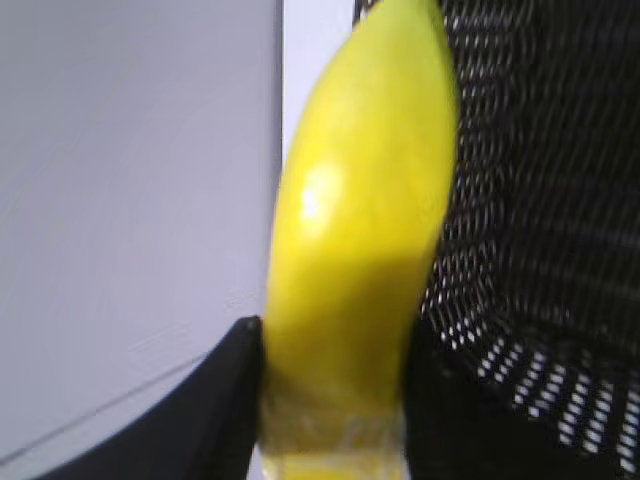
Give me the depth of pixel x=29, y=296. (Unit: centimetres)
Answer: 38.8 cm
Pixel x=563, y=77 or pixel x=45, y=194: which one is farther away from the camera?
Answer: pixel x=45, y=194
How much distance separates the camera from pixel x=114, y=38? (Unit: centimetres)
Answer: 37.2 cm
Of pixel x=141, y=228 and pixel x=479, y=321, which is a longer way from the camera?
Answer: pixel x=141, y=228
